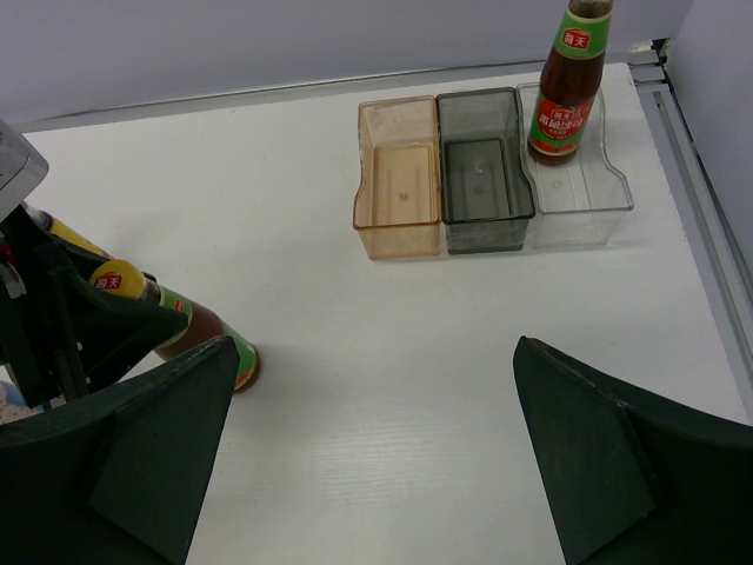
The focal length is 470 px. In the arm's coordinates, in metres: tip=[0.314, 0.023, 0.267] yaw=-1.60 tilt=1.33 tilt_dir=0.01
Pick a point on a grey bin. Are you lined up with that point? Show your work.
Grey bin: pixel (484, 165)
Spot straight below the gripper: (424, 452)
Error right in the image ≈ 0.077 m
Error up in the image ≈ 0.292 m
Image right, in the arm's axes = (cos(yaw), sin(yaw)) = (cos(-1.60), sin(-1.60)) = (-0.029, -1.000)
Image up, in the arm's axes = (-sin(yaw), cos(yaw)) = (1.000, -0.029)
Move = error right * image right + error up * image up = 0.077 * (-0.029, -1.000) + 0.292 * (1.000, -0.029) = (0.290, -0.085) m
Target = tip + move = (0.314, 0.023) + (0.290, -0.085) = (0.604, -0.062) m
Distance to move = sqrt(0.290^2 + (-0.085)^2) = 0.302 m
Lined up (within 0.02 m)? 0.302 >= 0.02, so no
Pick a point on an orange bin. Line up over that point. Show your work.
Orange bin: pixel (398, 177)
Spot straight below the gripper: (424, 452)
Error right in the image ≈ -0.016 m
Error up in the image ≈ 0.289 m
Image right, in the arm's axes = (cos(yaw), sin(yaw)) = (cos(-1.60), sin(-1.60)) = (-0.029, -1.000)
Image up, in the arm's axes = (-sin(yaw), cos(yaw)) = (1.000, -0.029)
Move = error right * image right + error up * image up = -0.016 * (-0.029, -1.000) + 0.289 * (1.000, -0.029) = (0.289, 0.008) m
Target = tip + move = (0.314, 0.023) + (0.289, 0.008) = (0.603, 0.031) m
Distance to move = sqrt(0.289^2 + 0.008^2) = 0.289 m
Lined up already (within 0.02 m)? 0.289 >= 0.02, so no
